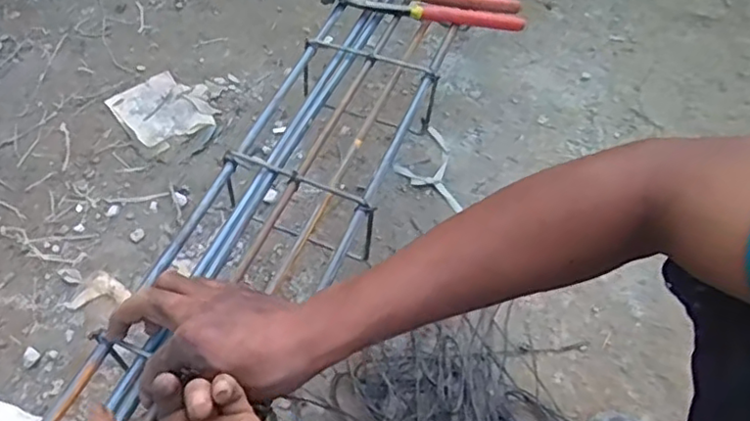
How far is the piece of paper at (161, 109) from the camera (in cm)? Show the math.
Endpoints: (121, 124), (205, 86)
Real size ~ 13.0 cm
Size in pixels = sqrt((205 - 121)**2 + (124 - 86)**2) = 92 px
Focal length ~ 640 px
Depth = focal length * real size / size in pixels = 640 * 13.0 / 92 = 90.4 cm
